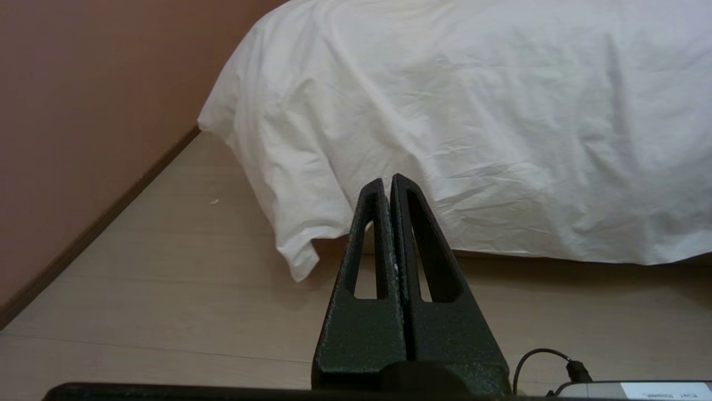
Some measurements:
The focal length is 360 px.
Q1. Is the gap between the camera and the point at (247, 23) smaller than 100 cm?
A1. no

Q2. please estimate depth for the point at (252, 310)
(in cm) Digits only.
A2. 90.8

Q3. I want the one farther from the camera, the point at (161, 162) or the point at (555, 208).
A3. point at (161, 162)

Q4. What is the Euclidean distance between the point at (247, 23) and the point at (470, 49) in cm? Digits only.
A4. 199.9

Q5. I want to know how far the point at (555, 208) is from the point at (161, 162). (in cm) Digits only.
A5. 145.0

Q6. Work out how far the point at (470, 49) is from the camera's viewpoint. (in cm) Digits only.
A6. 60.1

Q7. Looking at this photo, what's the depth of the point at (557, 241) in cm? Digits only.
A7. 67.5

